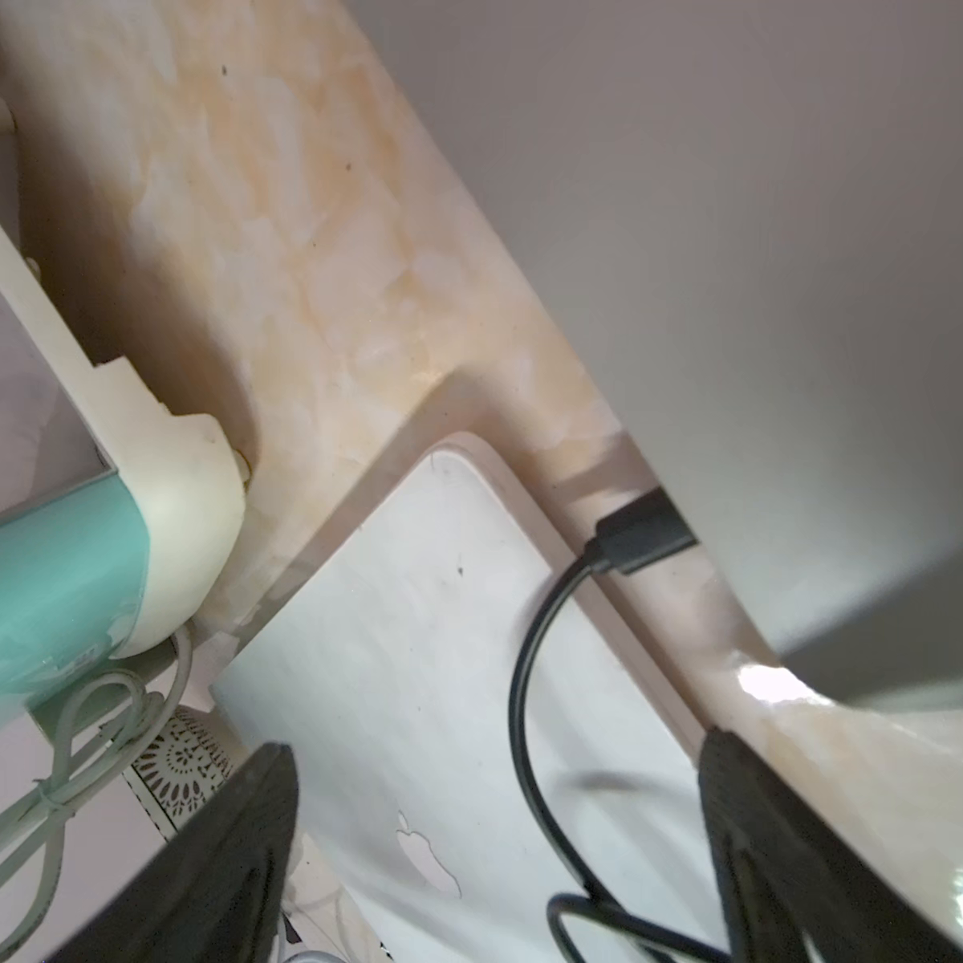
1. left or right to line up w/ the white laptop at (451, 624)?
left
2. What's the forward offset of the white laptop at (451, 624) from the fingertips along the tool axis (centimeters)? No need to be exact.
4
